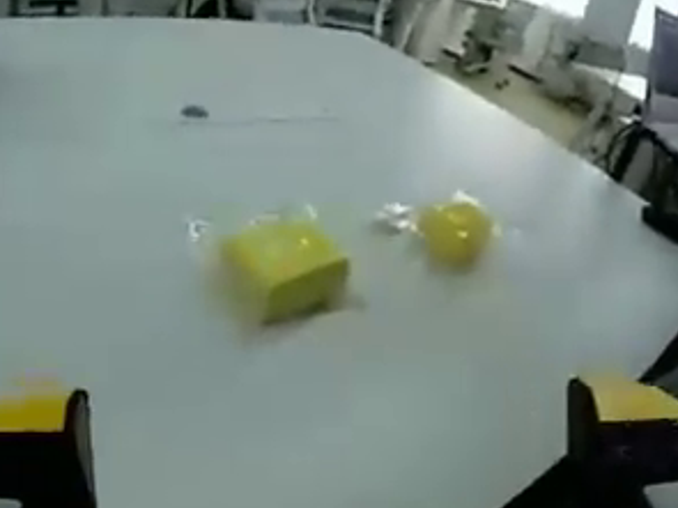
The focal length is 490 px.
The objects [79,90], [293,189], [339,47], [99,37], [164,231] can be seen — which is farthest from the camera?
[339,47]

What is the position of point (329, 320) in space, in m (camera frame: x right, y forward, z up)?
(-0.007, 0.397, -0.055)

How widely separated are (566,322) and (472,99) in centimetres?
70.6

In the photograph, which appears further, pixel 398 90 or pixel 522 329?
pixel 398 90

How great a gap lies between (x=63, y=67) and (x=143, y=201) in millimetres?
425

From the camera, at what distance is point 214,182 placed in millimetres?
520

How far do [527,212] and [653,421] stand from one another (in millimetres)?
601

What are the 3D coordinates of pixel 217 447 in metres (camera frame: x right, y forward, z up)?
(-0.074, 0.283, -0.124)

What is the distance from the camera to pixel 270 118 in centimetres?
68.7

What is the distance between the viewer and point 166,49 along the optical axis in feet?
2.807

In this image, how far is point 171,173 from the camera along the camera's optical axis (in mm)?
511

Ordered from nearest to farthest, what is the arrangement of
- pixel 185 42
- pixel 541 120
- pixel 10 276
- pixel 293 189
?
pixel 10 276 < pixel 293 189 < pixel 185 42 < pixel 541 120

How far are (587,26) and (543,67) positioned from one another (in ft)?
2.280

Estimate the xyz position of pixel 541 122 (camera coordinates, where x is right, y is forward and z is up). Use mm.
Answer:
(1724, 3759, 1053)

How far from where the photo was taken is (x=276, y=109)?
2.382 ft

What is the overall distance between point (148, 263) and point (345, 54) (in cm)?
87.7

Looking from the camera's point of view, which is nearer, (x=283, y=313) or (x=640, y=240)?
(x=283, y=313)

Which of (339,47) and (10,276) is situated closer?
(10,276)

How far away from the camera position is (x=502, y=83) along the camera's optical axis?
14.677 ft

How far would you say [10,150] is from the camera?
1.512ft

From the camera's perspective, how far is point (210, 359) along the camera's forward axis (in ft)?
1.103

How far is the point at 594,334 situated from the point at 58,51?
93.8 cm

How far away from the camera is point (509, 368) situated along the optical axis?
39.3cm
